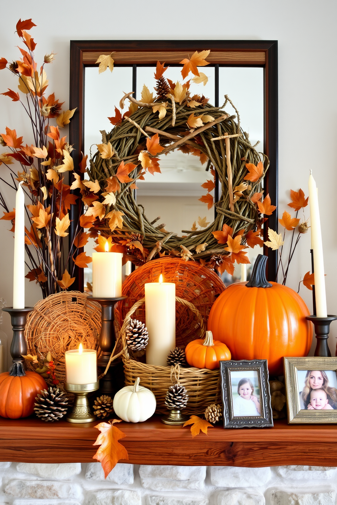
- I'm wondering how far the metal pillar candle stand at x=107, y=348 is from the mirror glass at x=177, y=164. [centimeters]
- Approximately 54.3 cm
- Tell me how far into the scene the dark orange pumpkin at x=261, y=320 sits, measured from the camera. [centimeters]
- Approximately 119.3 cm
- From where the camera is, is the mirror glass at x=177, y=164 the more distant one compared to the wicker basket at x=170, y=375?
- Yes
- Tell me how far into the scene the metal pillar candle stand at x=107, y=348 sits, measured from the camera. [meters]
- Approximately 1.231 m
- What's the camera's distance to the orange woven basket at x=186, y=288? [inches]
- Approximately 53.3 in
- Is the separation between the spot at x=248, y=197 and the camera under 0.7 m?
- No
